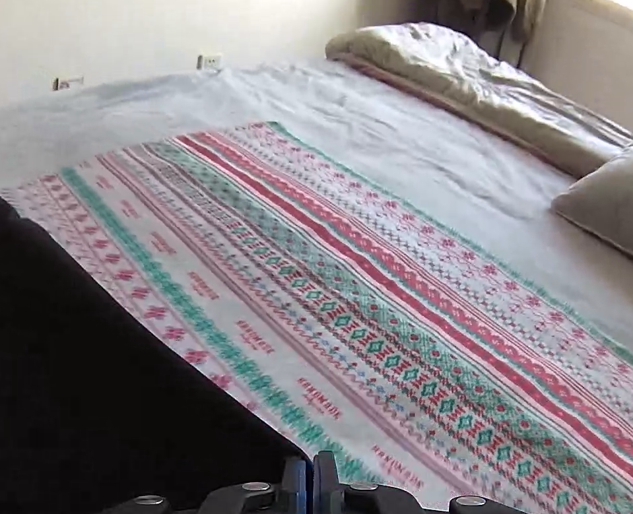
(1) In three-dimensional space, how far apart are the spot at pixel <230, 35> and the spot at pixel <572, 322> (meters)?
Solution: I get 1.590 meters.
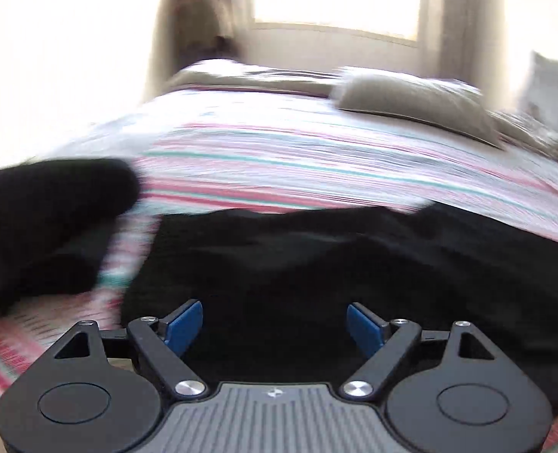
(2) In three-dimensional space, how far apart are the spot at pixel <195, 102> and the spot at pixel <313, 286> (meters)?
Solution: I get 0.858 meters.
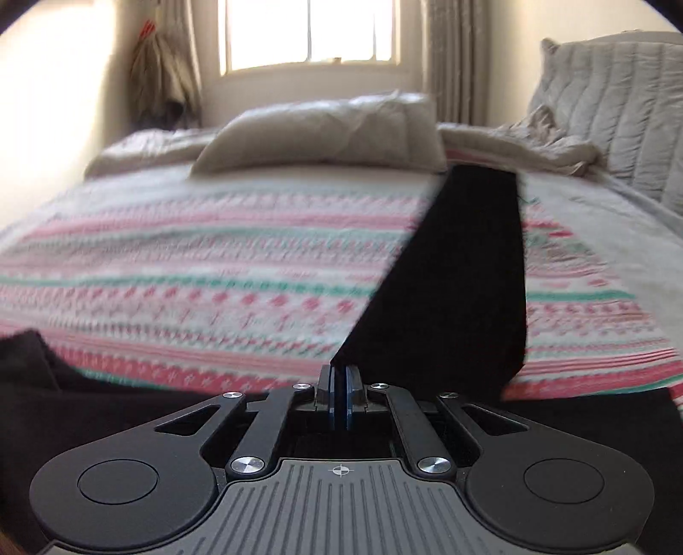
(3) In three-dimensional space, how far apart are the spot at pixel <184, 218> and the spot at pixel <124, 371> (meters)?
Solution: I get 0.320 meters.
